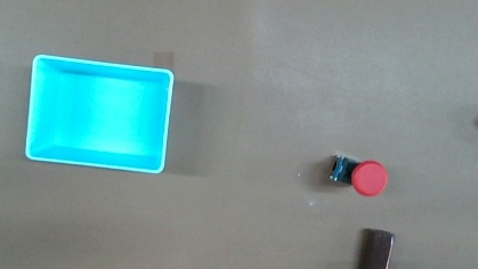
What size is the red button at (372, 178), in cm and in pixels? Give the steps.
Physical size ≈ 3.9 cm
Opposite edges: (351, 178), (387, 178)
Size in pixels = 387 - 351 = 36 px
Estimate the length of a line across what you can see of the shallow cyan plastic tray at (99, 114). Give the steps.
Physical size ≈ 15.7 cm
Opposite edges: (30, 106), (168, 121)
Size in pixels = sqrt((168 - 30)^2 + (121 - 106)^2) = 139 px
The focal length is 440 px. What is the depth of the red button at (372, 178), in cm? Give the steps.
Depth = focal length * physical size / size in pixels = 440 * 3.9 / 36 = 47.7 cm
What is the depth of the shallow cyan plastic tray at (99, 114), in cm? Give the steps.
Depth = focal length * physical size / size in pixels = 440 * 15.7 / 139 = 49.7 cm
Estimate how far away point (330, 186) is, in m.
0.545
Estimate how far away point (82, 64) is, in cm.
47.7
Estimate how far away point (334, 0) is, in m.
0.520
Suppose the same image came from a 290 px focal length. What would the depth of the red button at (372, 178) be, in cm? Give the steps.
Depth = focal length * physical size / size in pixels = 290 * 3.9 / 36 = 31.4 cm
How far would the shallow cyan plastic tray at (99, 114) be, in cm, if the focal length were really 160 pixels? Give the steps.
Depth = focal length * physical size / size in pixels = 160 * 15.7 / 139 = 18.1 cm
